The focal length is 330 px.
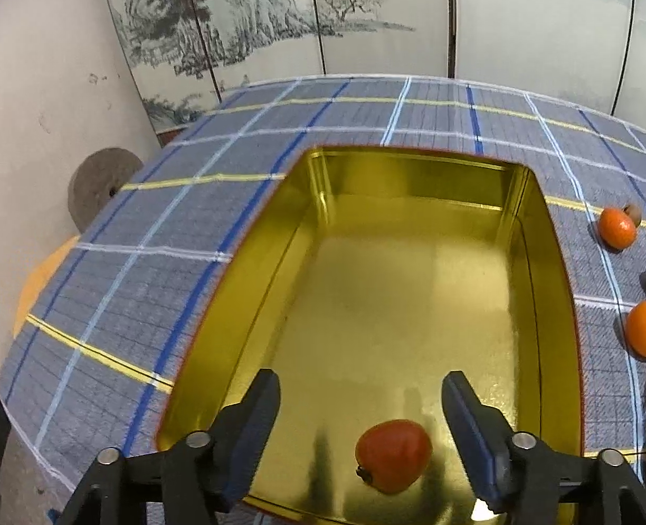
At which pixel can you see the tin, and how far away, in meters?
[567, 303], 0.124 meters

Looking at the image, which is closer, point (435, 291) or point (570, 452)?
point (570, 452)

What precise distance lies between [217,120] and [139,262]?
0.31 meters

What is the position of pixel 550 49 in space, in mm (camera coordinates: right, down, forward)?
(561, -580, 551)

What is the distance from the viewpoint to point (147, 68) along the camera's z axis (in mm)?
1179

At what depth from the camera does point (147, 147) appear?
1501 mm

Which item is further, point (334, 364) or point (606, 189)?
point (606, 189)

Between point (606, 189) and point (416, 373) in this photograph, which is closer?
point (416, 373)

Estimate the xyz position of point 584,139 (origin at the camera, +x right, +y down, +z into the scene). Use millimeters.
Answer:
(349, -182, 315)

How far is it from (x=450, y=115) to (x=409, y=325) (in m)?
0.32

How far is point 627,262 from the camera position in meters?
0.18

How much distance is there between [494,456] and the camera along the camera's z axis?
0.203ft

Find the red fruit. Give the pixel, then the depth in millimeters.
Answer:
(393, 455), 114 millimeters

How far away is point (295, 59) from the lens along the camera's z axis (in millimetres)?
1030

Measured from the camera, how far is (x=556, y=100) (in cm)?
41.6

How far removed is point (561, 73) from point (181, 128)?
1.58m

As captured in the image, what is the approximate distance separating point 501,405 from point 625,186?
1.035ft

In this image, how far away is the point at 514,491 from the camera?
52 millimetres

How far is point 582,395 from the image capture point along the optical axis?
9.1 centimetres
